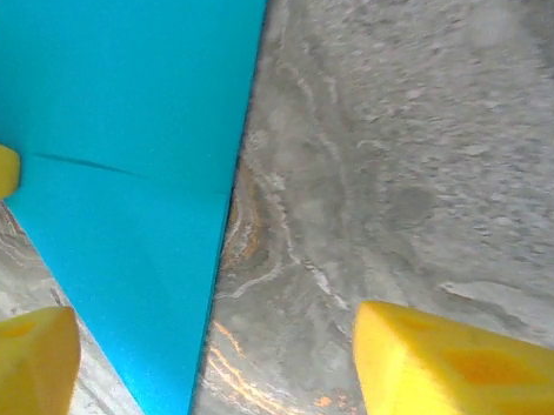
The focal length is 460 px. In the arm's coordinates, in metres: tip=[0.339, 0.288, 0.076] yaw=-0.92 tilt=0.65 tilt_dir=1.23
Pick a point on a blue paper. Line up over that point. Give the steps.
Blue paper: pixel (114, 71)
Spot straight below the gripper: (286, 277)
Offset right in the picture ≈ -0.060 m
Offset up in the picture ≈ 0.073 m
Picture right, in the arm's axes = (cos(yaw), sin(yaw)) = (cos(-0.92), sin(-0.92)) = (0.606, -0.796)
Picture up, in the arm's axes = (-sin(yaw), cos(yaw)) = (0.796, 0.606)
Move = offset right × picture right + offset up × picture up = -0.060 × (0.606, -0.796) + 0.073 × (0.796, 0.606) = (0.022, 0.092) m
Target = tip + move = (0.339, 0.288) + (0.022, 0.092) = (0.361, 0.380) m
Distance to move = √(0.022² + 0.092²) = 0.095 m
Lined up already (within 0.02 m)? 0.095 ≥ 0.02, so no
